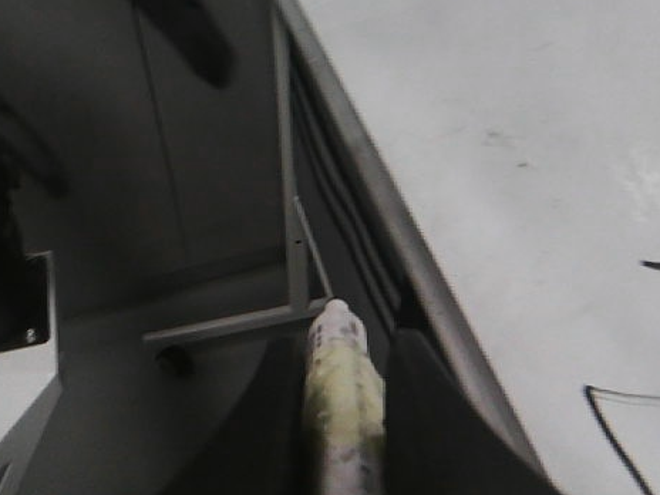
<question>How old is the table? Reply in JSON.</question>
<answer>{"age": null, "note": "can't tell from the photo"}</answer>
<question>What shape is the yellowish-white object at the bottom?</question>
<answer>It is long and tapers to a narrow, blunt tip.</answer>
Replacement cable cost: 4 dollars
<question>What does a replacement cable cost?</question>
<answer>4 dollars</answer>
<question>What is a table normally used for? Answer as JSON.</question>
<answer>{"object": "table", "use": "holding things on a raised flat surface"}</answer>
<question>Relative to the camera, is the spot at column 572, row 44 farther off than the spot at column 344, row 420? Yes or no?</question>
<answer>yes</answer>
